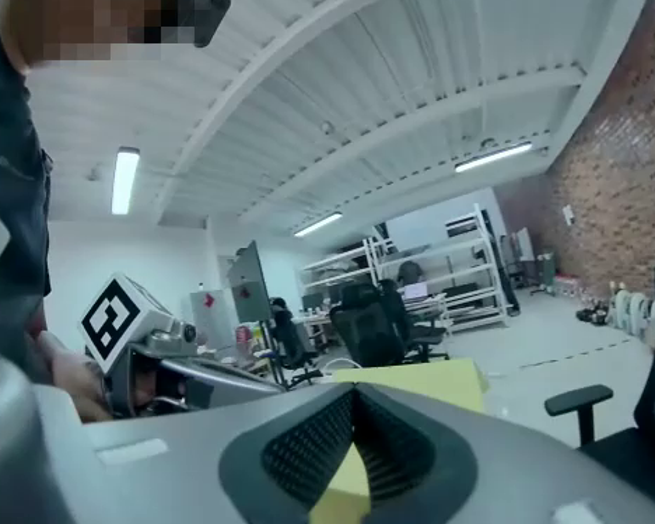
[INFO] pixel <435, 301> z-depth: 2.59 metres.
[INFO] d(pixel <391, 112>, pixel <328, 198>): 2.09 metres.
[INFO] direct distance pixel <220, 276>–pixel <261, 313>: 1.84 metres.
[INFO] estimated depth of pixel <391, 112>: 2.06 metres.
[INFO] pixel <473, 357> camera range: 1.92 metres.
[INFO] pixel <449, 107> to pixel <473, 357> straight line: 2.85 metres.
